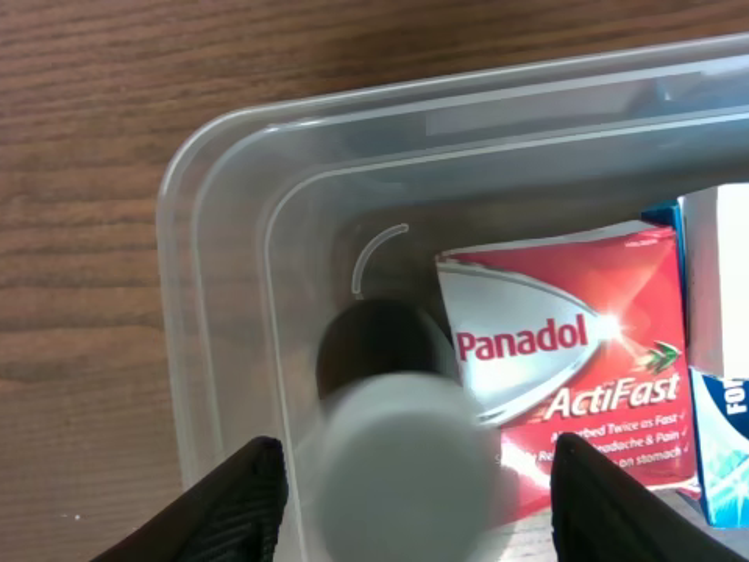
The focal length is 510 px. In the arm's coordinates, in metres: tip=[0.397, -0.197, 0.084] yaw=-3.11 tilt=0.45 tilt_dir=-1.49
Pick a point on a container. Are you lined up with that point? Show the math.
Container: at (323, 188)
Going straight down, the gripper lands at: (408, 371)
Offset right in the image ≈ -0.032 m
Offset up in the image ≈ 0.068 m
Image right, in the arm's axes = (cos(yaw), sin(yaw)) = (cos(-3.11), sin(-3.11)) = (-1.000, -0.032)
Image up, in the arm's axes = (-sin(yaw), cos(yaw)) = (0.032, -1.000)
Move = offset right × image right + offset up × image up = -0.032 × (-1.000, -0.032) + 0.068 × (0.032, -1.000) = (0.034, -0.067) m
Target = tip + move = (0.397, -0.197) + (0.034, -0.067) = (0.431, -0.264) m
Distance to move = √(0.034² + (-0.067)²) = 0.075 m
Lined up (within 0.02 m)? 0.075 ≥ 0.02, so no
